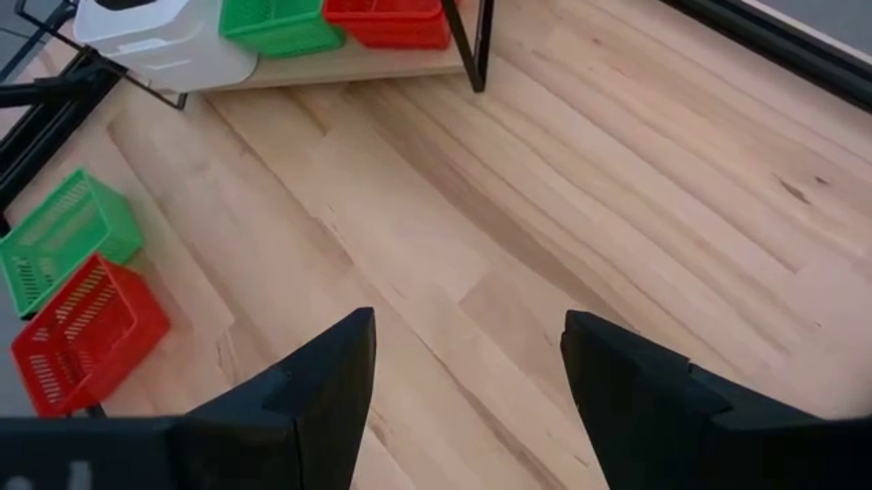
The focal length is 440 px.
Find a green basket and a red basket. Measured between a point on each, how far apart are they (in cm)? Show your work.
Green basket: at (279, 27), depth ≈ 41.0 cm
Red basket: at (101, 324), depth ≈ 52.4 cm
Offset in the image plane ≈ 39.2 cm
Depth offset = 52.4 - 41.0 = 11.4 cm
Distance = √(offset in the image plane² + depth offset²) = √(39.2² + 11.4²) = 40.8 cm
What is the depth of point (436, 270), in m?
0.420
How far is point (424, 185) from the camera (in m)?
0.443
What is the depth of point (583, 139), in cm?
40.6
